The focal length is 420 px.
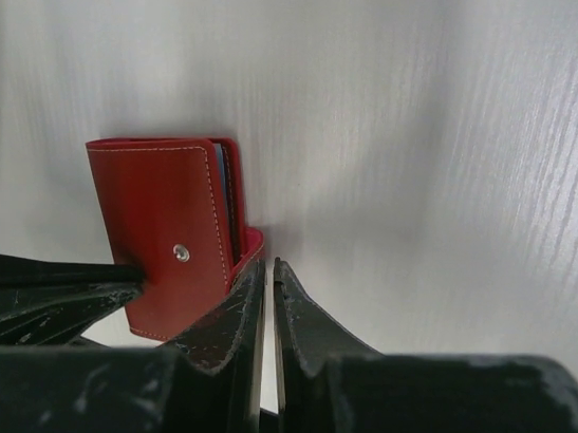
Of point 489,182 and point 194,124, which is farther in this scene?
point 194,124

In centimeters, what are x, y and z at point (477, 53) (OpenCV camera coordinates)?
(5.9, -5.2, 13.1)

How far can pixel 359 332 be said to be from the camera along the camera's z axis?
183 millimetres

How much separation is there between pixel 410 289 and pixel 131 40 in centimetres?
16.0

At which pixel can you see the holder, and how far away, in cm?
(166, 232), 18.5 cm

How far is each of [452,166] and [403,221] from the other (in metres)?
0.027

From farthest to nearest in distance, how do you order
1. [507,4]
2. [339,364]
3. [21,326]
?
1. [21,326]
2. [507,4]
3. [339,364]

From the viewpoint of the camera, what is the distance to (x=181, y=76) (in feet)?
0.575

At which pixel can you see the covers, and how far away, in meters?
[220,196], 0.168 meters

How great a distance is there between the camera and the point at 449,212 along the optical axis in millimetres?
150

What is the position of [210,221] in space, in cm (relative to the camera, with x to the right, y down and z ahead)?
(-3.3, 0.2, 17.3)

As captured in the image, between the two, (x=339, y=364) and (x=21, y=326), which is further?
(x=21, y=326)

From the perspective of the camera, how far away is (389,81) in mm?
144

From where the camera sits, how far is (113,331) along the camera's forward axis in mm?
254

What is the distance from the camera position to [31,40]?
0.202 meters

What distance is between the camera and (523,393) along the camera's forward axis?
0.106 feet

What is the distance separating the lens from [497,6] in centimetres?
12.4

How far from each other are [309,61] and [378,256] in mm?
80

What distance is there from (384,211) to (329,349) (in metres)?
0.093
